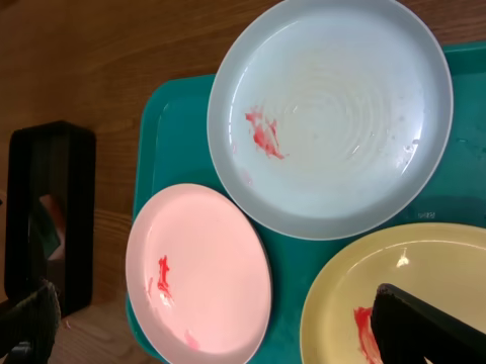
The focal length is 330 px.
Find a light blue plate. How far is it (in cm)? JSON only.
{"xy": [337, 111], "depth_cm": 25.4}
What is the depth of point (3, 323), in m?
0.071
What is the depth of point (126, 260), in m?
0.380
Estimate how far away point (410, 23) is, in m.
0.207
